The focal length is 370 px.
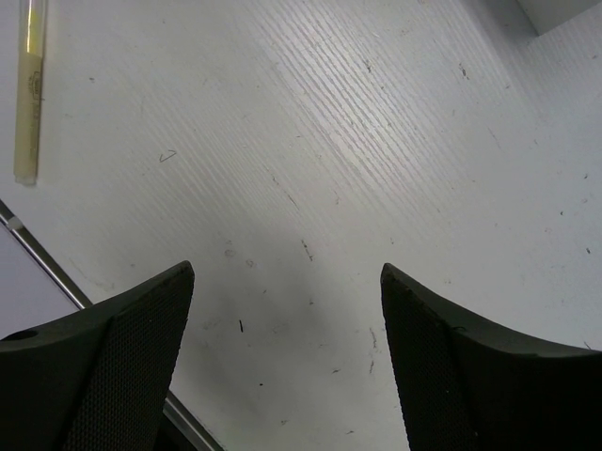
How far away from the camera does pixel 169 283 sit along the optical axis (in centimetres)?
12.3

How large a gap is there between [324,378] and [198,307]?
0.339 feet

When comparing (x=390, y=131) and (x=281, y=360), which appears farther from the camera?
(x=281, y=360)

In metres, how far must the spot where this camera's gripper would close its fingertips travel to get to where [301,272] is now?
0.106

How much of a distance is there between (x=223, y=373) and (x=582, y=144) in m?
0.293

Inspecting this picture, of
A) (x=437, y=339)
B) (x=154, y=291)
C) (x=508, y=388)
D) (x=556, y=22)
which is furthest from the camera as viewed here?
(x=556, y=22)

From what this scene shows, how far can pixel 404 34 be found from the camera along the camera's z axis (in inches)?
9.10

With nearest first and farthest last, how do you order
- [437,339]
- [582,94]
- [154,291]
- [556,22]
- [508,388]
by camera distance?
[508,388], [437,339], [154,291], [556,22], [582,94]

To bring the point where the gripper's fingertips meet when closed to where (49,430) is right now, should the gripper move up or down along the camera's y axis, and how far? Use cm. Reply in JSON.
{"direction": "down", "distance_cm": 2.1}

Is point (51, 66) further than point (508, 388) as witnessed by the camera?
Yes

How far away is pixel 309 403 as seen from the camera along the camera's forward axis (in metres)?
0.269

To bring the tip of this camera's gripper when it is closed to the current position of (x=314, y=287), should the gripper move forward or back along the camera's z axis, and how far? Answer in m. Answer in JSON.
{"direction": "forward", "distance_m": 0.106}

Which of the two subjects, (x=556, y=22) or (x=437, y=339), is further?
(x=556, y=22)

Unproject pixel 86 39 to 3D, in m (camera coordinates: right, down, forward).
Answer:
(-0.136, -0.121, 0.230)

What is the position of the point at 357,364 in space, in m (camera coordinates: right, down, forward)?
(0.041, 0.096, 0.265)

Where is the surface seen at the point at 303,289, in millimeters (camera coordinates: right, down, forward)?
(1, 41, 256)

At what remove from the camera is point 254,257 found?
0.828ft

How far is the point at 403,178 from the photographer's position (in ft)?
0.803

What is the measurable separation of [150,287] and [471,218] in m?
0.213

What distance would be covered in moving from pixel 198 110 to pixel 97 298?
0.148 m

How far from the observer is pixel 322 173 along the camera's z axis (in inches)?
9.60

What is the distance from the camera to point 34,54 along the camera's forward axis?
0.231m

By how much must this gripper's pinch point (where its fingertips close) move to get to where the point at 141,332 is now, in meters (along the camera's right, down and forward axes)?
(-0.038, 0.012, -0.048)

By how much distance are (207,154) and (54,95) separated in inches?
4.15

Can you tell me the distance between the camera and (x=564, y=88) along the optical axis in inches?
9.32

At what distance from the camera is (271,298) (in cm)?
25.7

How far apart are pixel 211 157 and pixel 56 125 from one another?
0.103 m
